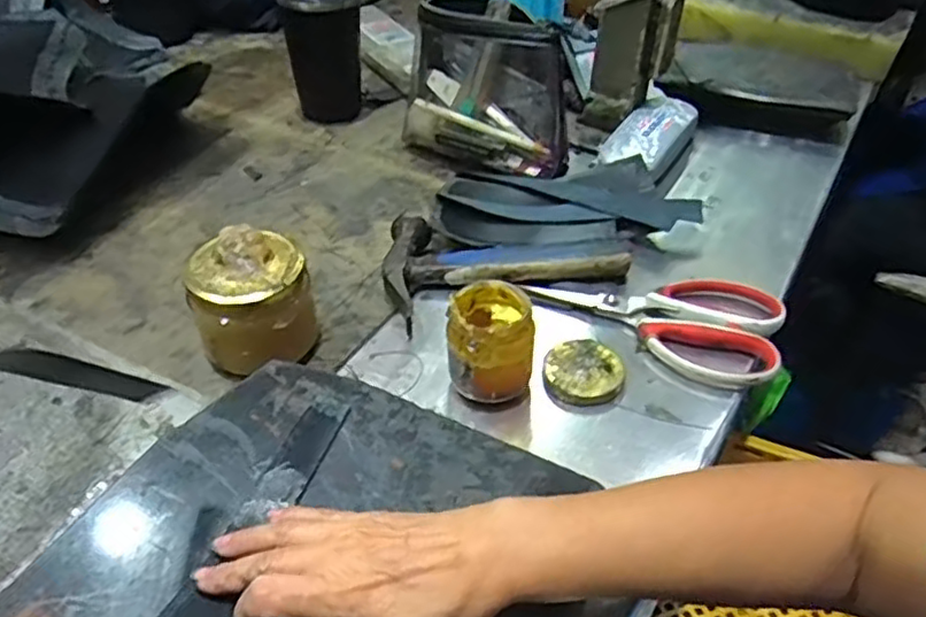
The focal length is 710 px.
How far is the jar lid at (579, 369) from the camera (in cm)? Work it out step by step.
Opposite edges: (542, 373), (625, 373)
Physical size ~ 5.9 cm
Size in the image = 625 - 542 = 83 px
Distance from the camera = focal length * physical size / size in the image = 710 * 5.9 / 83 = 50.5 cm
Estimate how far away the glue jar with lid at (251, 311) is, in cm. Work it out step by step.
Opposite edges: (228, 226), (266, 364)
Physical size ~ 10.4 cm
Size in the image = sqrt((266 - 228)**2 + (364 - 226)**2) = 143 px
Distance from the camera = focal length * physical size / size in the image = 710 * 10.4 / 143 = 51.6 cm
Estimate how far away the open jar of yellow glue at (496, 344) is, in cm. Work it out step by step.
Opposite edges: (490, 280), (490, 407)
Physical size ~ 8.6 cm
Size in the image = 407 - 280 = 127 px
Distance from the camera = focal length * physical size / size in the image = 710 * 8.6 / 127 = 48.1 cm
